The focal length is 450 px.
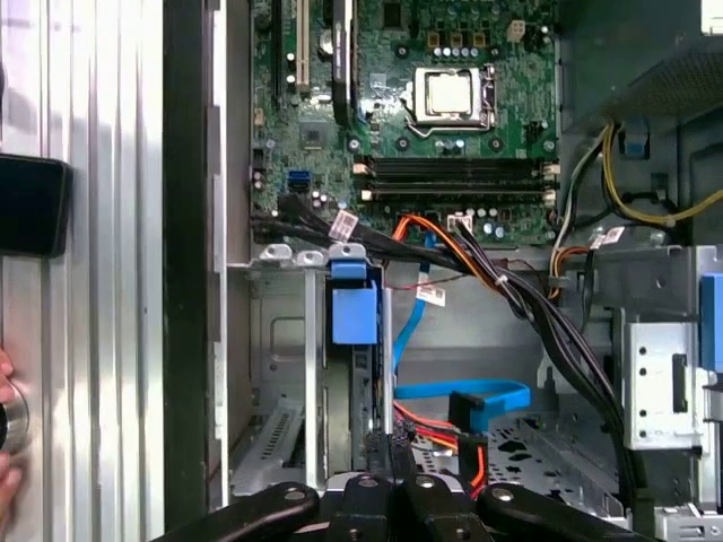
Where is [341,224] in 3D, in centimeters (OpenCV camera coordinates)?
(-1.2, -3.4, 28.4)

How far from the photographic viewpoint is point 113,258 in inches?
14.56

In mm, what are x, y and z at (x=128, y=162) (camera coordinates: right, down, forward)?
(-193, -96, 370)

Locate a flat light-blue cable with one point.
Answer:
[451, 386]

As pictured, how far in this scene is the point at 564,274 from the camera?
34.8 cm

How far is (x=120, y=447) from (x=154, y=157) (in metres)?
0.244

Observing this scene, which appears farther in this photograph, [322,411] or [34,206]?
[34,206]

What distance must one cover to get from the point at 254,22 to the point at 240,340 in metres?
0.248

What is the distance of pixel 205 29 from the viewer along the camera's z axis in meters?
0.199

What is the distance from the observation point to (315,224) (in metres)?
0.294

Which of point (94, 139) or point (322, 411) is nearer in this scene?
point (322, 411)

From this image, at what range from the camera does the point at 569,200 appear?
0.353m

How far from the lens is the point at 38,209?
356 mm

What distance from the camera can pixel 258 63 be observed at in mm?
355

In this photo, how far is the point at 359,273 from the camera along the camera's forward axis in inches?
8.31

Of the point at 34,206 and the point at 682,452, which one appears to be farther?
the point at 34,206

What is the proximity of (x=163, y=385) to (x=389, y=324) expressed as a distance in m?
0.108

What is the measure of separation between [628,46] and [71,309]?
0.453 metres
